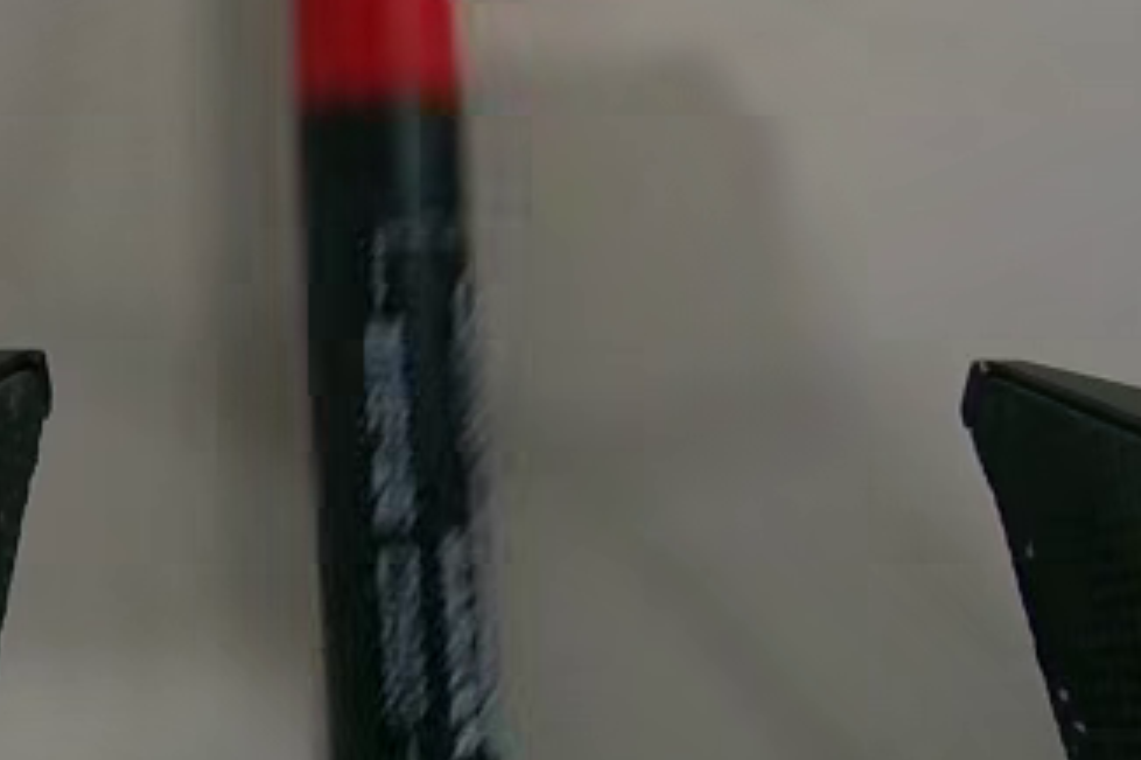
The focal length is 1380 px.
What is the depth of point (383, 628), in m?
0.143
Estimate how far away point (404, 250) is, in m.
0.141
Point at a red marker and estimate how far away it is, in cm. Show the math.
Location: (393, 593)
Edge pixels: (309, 401), (474, 391)
Span in the image = √((474 − 309)² + (401 − 391)²) = 165 px
Real span ≈ 1.7 cm
Depth = focal length × real span / span in the image = 1380 × 1.7 / 165 = 14.2 cm
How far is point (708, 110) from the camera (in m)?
0.160
